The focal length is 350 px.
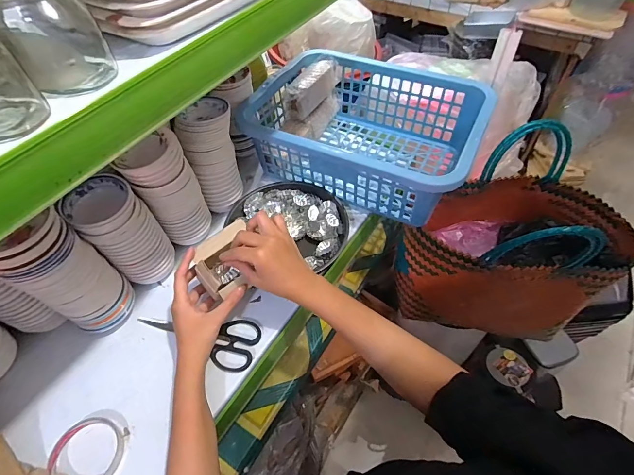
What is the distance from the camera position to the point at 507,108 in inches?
34.45

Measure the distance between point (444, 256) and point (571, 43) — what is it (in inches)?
61.14

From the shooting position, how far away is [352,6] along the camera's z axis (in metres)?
1.063

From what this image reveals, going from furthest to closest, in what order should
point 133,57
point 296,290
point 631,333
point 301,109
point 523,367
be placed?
point 631,333, point 523,367, point 301,109, point 296,290, point 133,57

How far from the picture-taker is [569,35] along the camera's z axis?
154.5 centimetres

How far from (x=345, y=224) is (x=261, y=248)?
21.9 centimetres

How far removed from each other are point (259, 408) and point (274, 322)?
168 millimetres

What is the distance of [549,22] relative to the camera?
157.1 cm

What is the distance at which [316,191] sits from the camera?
2.173 ft

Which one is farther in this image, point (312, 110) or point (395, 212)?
point (312, 110)

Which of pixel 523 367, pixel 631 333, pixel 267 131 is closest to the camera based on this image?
pixel 267 131

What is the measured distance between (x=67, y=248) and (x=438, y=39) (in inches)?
88.16

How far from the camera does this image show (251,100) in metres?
0.674

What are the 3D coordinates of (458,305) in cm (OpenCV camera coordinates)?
(29.9, 14.5, 75.3)

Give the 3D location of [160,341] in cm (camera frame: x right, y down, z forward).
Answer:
(-23.8, 15.8, 53.2)

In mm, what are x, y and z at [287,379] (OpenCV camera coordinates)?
(-53, 251, 622)

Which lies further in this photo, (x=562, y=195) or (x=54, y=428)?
(x=562, y=195)

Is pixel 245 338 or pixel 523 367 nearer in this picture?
pixel 245 338

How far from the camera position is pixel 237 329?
1.761 feet

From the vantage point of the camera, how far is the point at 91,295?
1.512 feet

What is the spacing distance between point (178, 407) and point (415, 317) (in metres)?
0.568

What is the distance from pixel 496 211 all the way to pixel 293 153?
1.580 feet

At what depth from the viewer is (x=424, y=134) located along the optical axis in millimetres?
785
